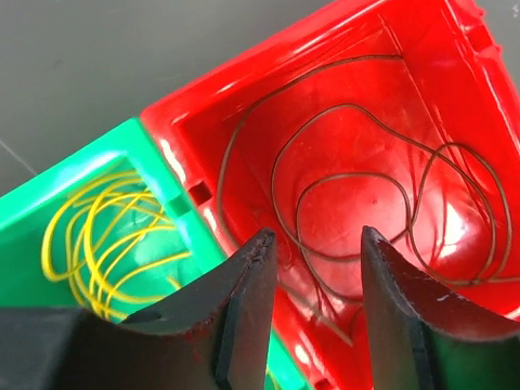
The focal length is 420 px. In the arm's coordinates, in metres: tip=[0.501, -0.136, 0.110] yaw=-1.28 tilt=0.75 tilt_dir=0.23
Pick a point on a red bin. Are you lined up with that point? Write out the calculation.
Red bin: at (401, 53)
Spot straight below the gripper: (311, 200)
Offset right in the image ~ 0.047 m
Offset up in the image ~ 0.077 m
Image right, in the arm's axes = (cos(yaw), sin(yaw)) = (cos(-1.28), sin(-1.28)) = (0.287, -0.958)
Image up, in the arm's axes = (-sin(yaw), cos(yaw)) = (0.958, 0.287)
Move = offset right * image right + offset up * image up = 0.047 * (0.287, -0.958) + 0.077 * (0.958, 0.287) = (0.087, -0.023) m
New position = tip + move = (0.501, -0.136) + (0.087, -0.023) = (0.588, -0.159) m
Distance to move = sqrt(0.087**2 + (-0.023)**2) = 0.090 m
Lined up (within 0.02 m)? 0.090 >= 0.02, so no
